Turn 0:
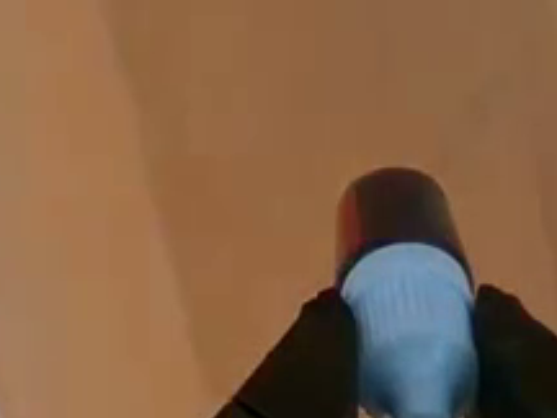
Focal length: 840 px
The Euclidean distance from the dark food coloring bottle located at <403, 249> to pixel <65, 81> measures 3.7 inches.
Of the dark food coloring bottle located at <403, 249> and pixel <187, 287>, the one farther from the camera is pixel <187, 287>.
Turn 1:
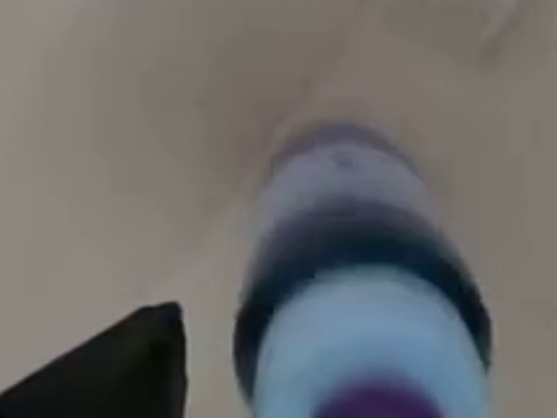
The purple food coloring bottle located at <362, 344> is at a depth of 3.3 inches.
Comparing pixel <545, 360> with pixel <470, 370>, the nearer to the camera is pixel <470, 370>.
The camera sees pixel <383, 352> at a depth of 3.3 inches.
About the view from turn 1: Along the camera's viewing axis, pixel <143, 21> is 6.8 inches out.
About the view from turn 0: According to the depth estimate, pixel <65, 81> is 6.6 inches from the camera.
